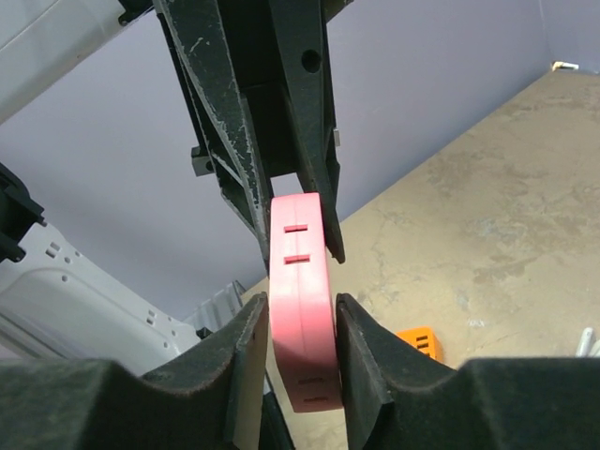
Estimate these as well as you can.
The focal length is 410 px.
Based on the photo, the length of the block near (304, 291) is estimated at three inches.
